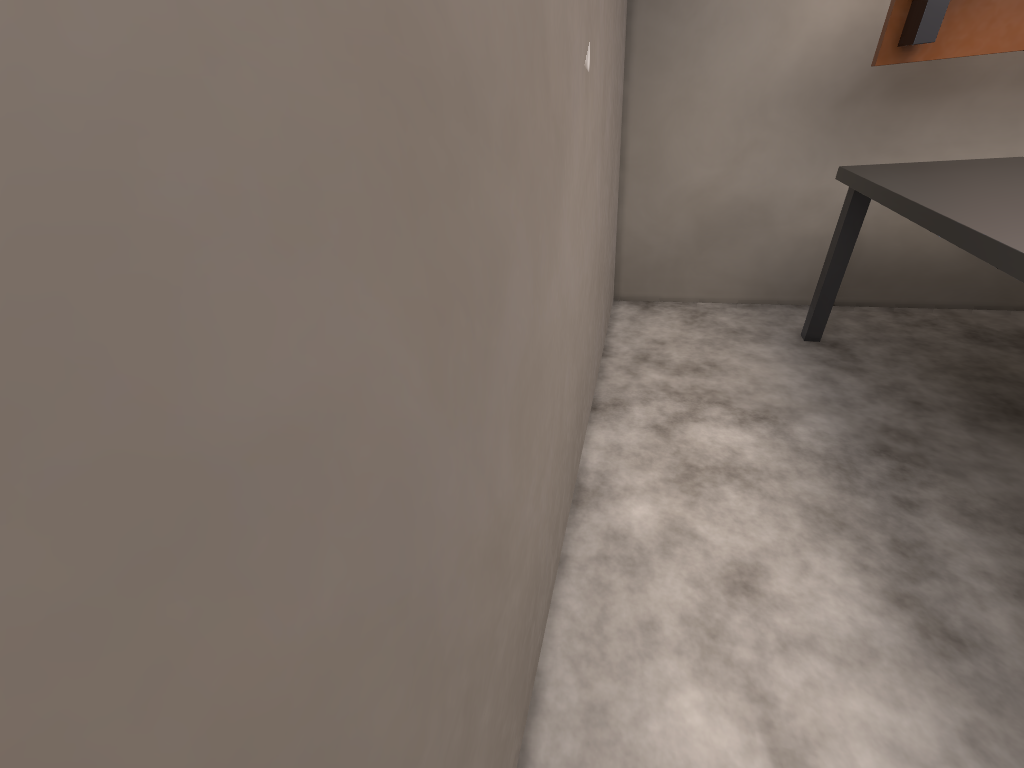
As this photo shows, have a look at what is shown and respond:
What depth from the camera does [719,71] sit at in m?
1.974

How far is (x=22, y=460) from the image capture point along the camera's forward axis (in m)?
0.122

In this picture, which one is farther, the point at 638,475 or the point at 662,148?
the point at 662,148

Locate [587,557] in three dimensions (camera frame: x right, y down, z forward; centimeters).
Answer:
(22.4, 51.6, 125.3)

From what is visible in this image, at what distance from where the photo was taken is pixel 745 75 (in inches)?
77.07

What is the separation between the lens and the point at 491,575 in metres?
0.586

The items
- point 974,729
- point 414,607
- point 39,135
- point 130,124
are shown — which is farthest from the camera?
point 974,729

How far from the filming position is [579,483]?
149.2 cm

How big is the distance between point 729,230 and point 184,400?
105.73 inches

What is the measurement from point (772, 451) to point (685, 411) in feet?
1.131

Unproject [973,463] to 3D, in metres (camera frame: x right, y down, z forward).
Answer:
(1.541, 0.265, 1.407)

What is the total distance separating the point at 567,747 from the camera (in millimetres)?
894

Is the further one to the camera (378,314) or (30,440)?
(378,314)

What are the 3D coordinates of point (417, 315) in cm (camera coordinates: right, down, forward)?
(-7.5, -5.4, 33.2)

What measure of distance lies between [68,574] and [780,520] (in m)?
1.554

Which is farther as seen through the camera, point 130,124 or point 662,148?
point 662,148

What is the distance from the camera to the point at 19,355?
0.392 ft

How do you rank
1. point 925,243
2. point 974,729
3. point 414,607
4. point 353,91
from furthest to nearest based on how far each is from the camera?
point 925,243, point 974,729, point 414,607, point 353,91

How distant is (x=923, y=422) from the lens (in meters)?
1.584

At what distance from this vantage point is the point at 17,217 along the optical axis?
117 mm

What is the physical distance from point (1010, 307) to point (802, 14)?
5.991 feet

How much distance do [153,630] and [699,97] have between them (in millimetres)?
2620

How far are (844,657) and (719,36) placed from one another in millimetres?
2401
